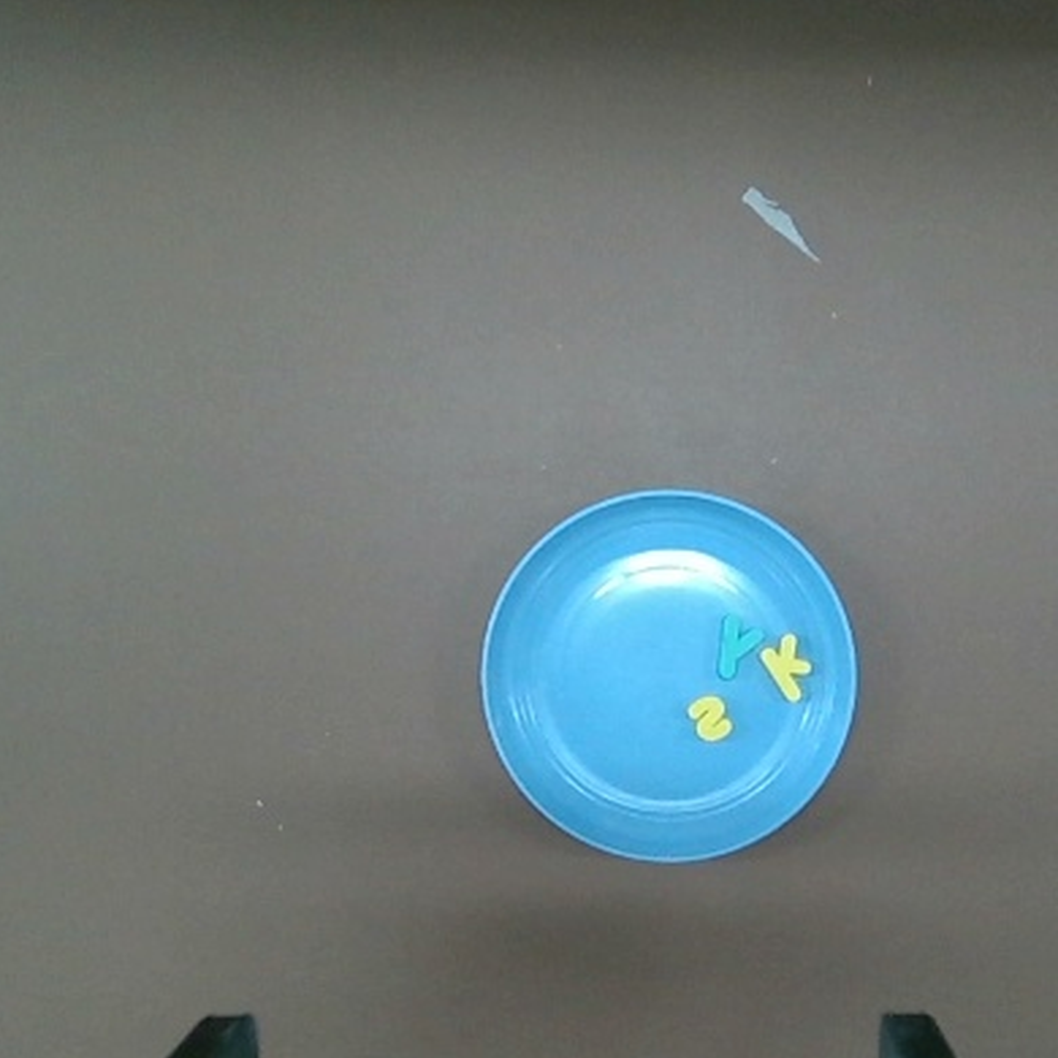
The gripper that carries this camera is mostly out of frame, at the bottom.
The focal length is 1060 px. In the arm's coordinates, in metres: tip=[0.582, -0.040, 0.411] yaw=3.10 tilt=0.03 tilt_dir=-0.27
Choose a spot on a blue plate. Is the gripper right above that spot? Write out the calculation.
Blue plate: pixel (668, 679)
Going straight down, the gripper lands at: (644, 691)
Error right in the picture ≈ 0.013 m
Error up in the picture ≈ 0.006 m
Picture right, in the arm's axes = (cos(yaw), sin(yaw)) = (cos(3.10), sin(3.10)) = (-0.999, 0.042)
Picture up, in the arm's axes = (-sin(yaw), cos(yaw)) = (-0.042, -0.999)
Move = error right * picture right + error up * picture up = 0.013 * (-0.999, 0.042) + 0.006 * (-0.042, -0.999) = (-0.013, -0.005) m
New position = tip + move = (0.582, -0.040) + (-0.013, -0.005) = (0.569, -0.045) m
Length of the move = sqrt((-0.013)^2 + (-0.005)^2) = 0.014 m
Lined up (within 0.02 m)? 0.014 < 0.02, so yes
